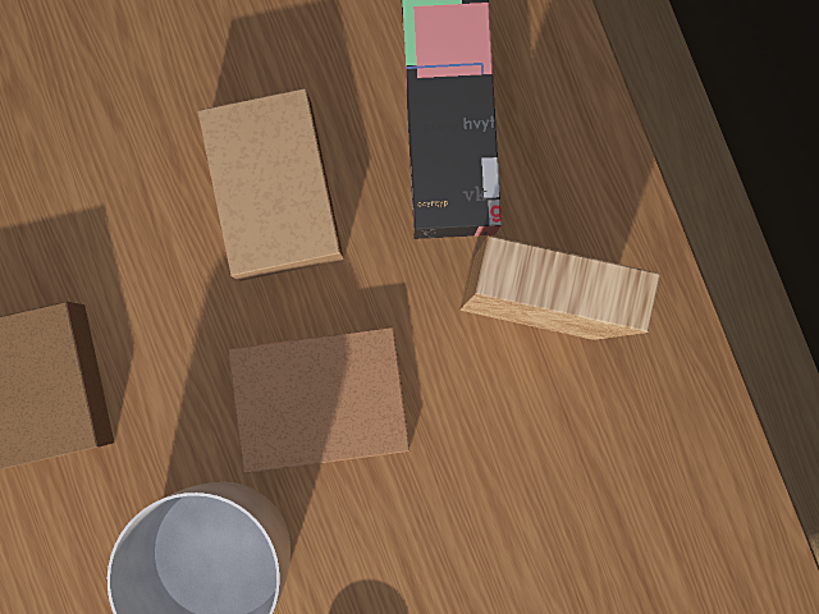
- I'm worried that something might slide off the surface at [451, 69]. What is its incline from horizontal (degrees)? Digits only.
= 0
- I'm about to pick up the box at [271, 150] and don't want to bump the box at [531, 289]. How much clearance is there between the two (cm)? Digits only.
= 8.0
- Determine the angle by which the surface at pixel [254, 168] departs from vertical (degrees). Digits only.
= 90
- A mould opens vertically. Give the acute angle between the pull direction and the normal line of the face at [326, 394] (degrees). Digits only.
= 0
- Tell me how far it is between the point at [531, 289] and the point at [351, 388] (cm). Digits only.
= 18.4
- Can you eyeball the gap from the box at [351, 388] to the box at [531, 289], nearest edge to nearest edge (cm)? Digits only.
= 4.4
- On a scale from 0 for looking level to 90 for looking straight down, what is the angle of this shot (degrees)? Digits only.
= 87
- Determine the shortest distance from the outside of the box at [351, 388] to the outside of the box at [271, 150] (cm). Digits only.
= 4.3
